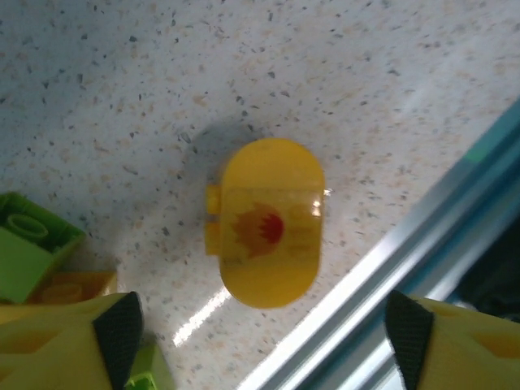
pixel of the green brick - (28, 251)
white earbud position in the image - no white earbud visible
